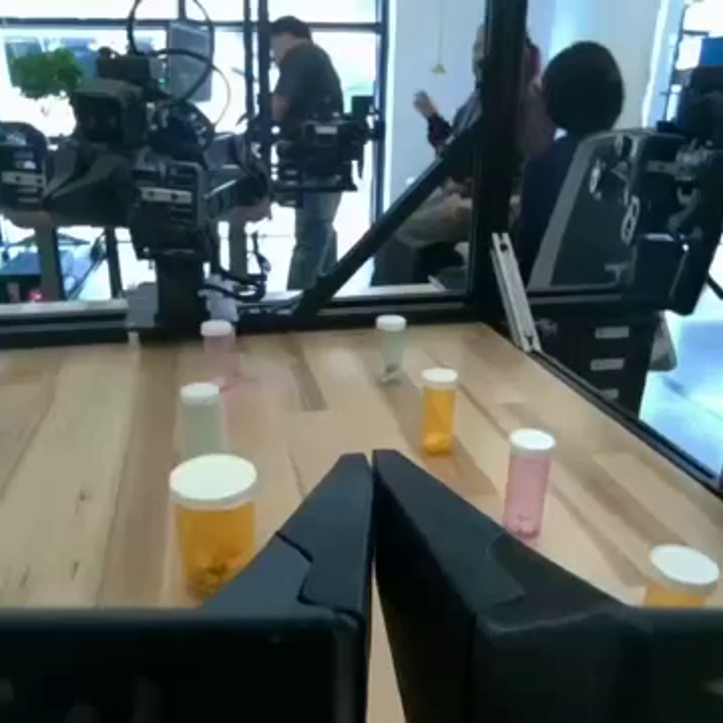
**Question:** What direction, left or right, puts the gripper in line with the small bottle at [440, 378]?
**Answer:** Right, judging by the image.

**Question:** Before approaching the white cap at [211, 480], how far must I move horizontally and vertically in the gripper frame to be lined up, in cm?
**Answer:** Shift 6 cm left and 11 cm down.

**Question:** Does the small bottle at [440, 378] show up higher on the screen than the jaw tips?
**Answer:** Yes.

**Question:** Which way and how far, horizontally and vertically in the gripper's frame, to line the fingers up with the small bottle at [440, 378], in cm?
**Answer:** You'd move 9 cm right and 12 cm down.

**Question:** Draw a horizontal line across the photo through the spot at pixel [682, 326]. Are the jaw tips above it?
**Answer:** No.

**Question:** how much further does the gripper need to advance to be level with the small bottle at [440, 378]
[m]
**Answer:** I'd say 0.36 m.

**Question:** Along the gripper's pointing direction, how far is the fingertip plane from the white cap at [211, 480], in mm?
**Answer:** 196 mm more.

